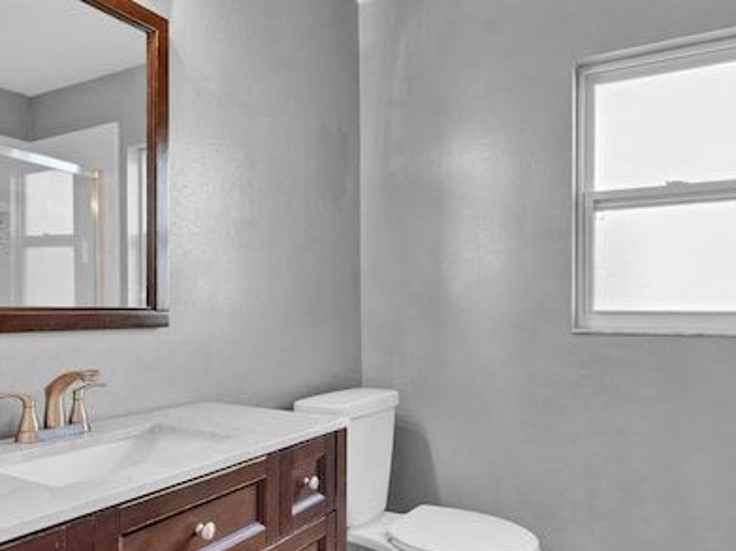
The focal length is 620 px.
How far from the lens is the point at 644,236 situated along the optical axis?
7.17 ft

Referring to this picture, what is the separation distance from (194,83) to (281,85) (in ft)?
1.37

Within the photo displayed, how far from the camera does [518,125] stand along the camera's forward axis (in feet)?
7.57

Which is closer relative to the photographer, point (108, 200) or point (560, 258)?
point (108, 200)

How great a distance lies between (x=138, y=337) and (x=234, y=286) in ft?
1.28

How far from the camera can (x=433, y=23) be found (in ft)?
8.22

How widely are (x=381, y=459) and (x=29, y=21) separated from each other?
1.68 meters

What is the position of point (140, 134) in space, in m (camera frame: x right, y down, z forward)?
(-0.60, -0.37, 1.67)

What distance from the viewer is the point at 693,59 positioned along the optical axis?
6.91 feet

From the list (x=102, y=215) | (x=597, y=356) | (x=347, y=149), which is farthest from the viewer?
(x=347, y=149)

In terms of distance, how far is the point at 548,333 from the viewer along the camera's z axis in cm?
222

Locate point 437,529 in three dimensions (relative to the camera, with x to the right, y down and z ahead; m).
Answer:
(0.23, 0.84, 1.98)

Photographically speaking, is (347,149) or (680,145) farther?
(347,149)

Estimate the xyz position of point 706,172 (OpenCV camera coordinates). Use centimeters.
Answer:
(115, -35, 208)

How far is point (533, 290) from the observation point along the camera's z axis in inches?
88.7

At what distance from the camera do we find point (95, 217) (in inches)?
62.2

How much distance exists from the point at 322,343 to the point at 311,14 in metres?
1.24

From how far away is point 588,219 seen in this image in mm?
2247

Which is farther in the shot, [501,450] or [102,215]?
[501,450]

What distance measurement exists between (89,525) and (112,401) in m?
0.68

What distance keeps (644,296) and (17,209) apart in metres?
1.92

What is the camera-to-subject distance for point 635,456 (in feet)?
6.74

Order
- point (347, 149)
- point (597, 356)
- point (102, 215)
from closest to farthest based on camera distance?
point (102, 215) < point (597, 356) < point (347, 149)
